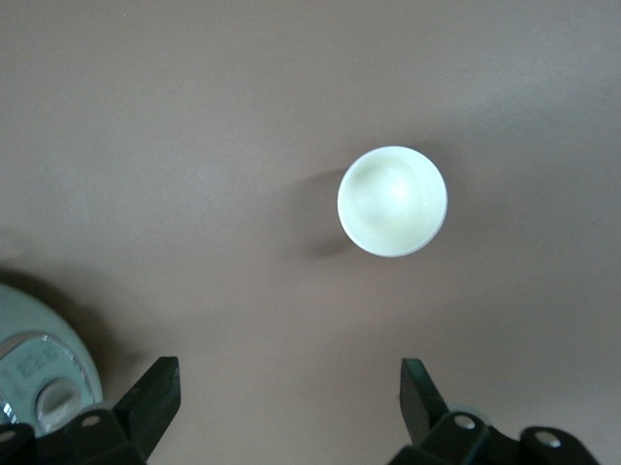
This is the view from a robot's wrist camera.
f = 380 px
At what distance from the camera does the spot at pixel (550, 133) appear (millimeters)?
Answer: ~334 millimetres
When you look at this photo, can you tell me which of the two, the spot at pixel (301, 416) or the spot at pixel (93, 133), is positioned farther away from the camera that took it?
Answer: the spot at pixel (301, 416)
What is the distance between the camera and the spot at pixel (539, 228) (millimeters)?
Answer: ~350 millimetres
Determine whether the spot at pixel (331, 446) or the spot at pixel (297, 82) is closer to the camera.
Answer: the spot at pixel (297, 82)
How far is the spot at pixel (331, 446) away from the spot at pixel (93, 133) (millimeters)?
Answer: ~386 millimetres
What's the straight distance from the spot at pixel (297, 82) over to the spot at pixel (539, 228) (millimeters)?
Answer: ~260 millimetres
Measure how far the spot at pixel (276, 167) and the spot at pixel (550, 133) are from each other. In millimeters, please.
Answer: ~249 millimetres
